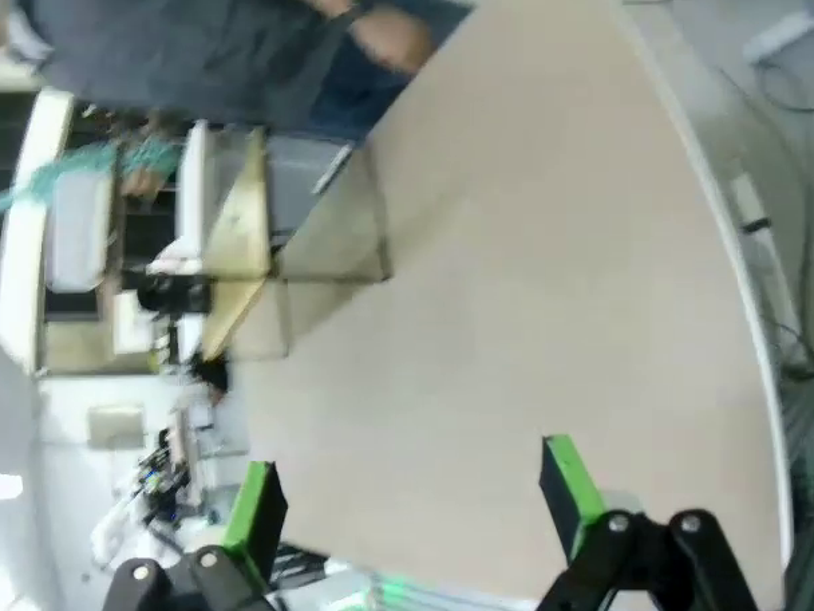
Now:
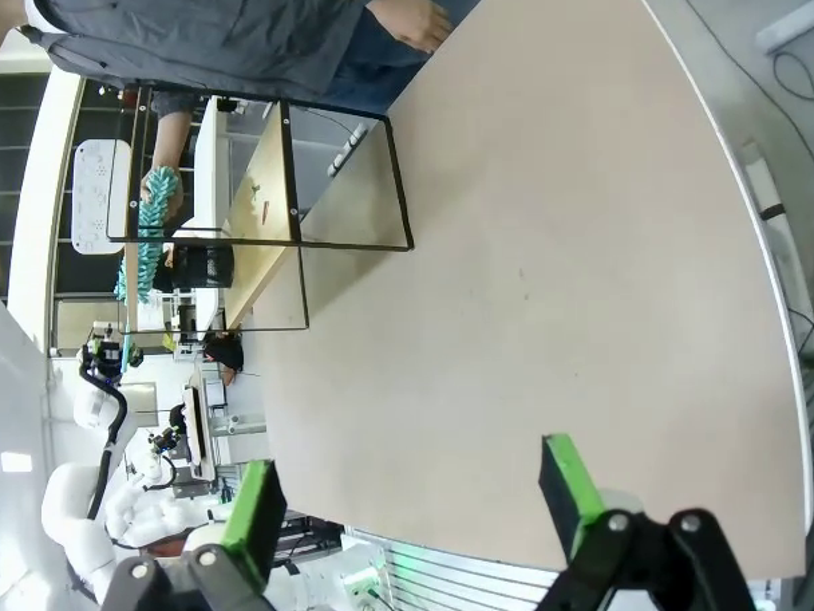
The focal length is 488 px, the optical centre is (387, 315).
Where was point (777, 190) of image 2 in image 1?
[762, 204]
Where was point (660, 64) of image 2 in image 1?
[639, 90]
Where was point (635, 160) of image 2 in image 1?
[613, 190]
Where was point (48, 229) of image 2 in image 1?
[37, 251]
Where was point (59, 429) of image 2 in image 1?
[48, 452]
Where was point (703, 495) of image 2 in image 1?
hidden
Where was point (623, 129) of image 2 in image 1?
[600, 158]
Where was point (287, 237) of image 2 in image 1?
[263, 271]
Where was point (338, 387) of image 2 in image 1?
[321, 415]
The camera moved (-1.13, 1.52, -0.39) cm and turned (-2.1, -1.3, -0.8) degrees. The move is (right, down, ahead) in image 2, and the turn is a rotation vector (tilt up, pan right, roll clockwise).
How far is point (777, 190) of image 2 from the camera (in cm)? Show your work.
Same point in image 1: (762, 204)
Lens distortion: too large to triangulate
Depth ≈ 84.9 cm
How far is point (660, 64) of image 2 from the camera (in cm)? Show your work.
Same point in image 1: (639, 90)
Lens distortion: too large to triangulate
Depth ≈ 29.2 cm
